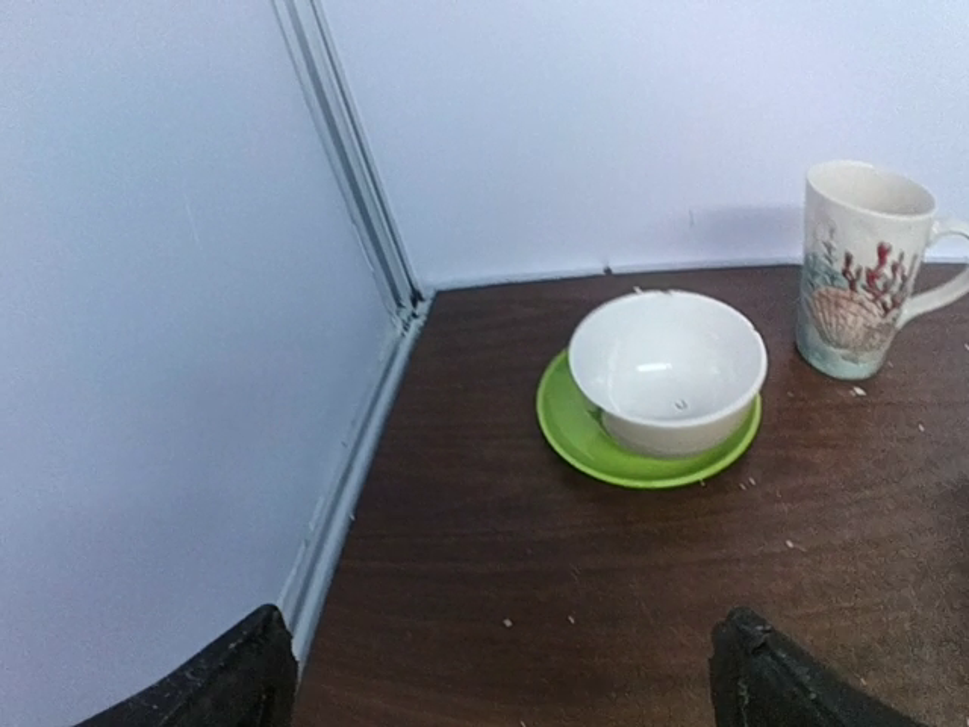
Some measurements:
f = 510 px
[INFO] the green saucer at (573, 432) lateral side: Right.
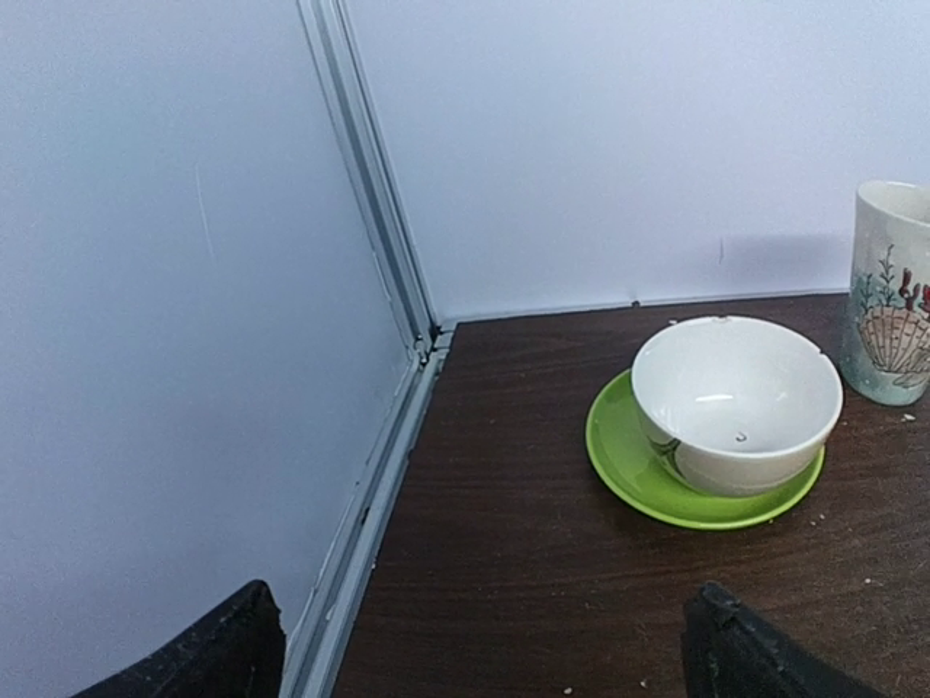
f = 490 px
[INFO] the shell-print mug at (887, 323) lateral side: Right.
